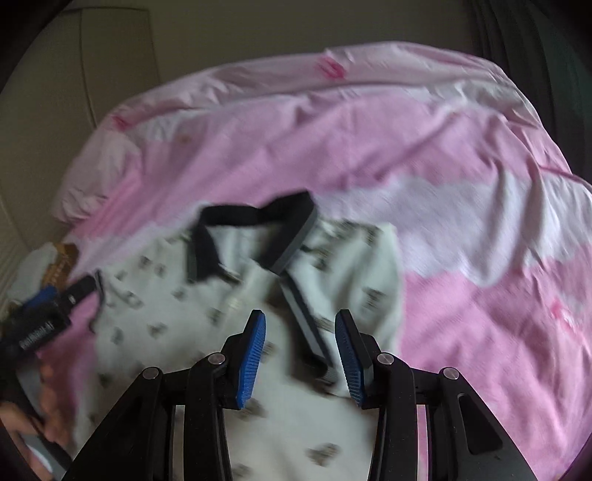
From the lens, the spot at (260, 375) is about 0.167 meters away.
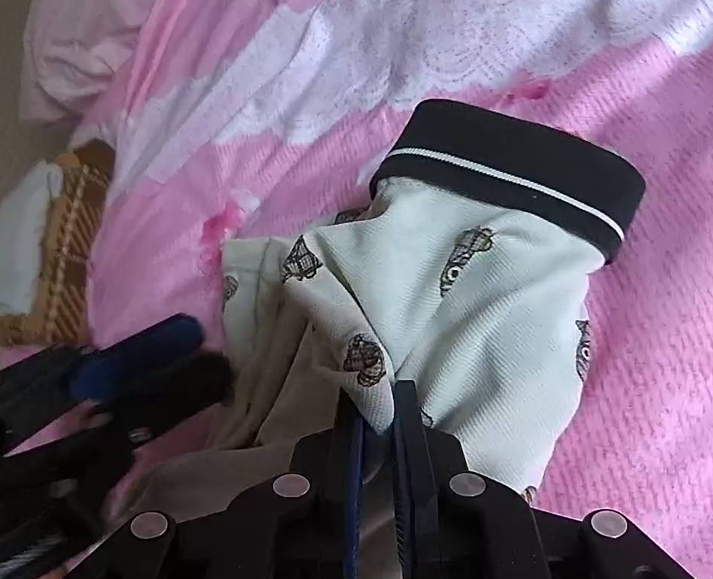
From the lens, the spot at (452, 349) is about 0.114 meters away.
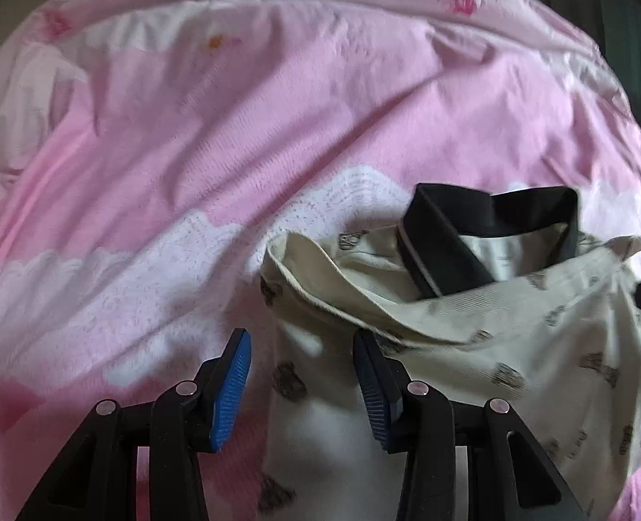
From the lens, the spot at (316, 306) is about 0.124 meters away.
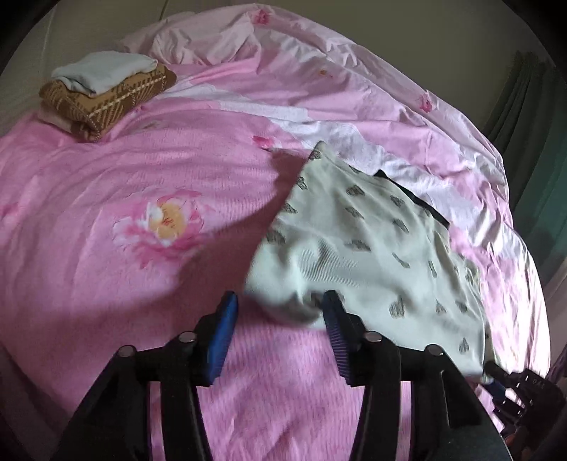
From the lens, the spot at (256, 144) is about 0.284 meters away.
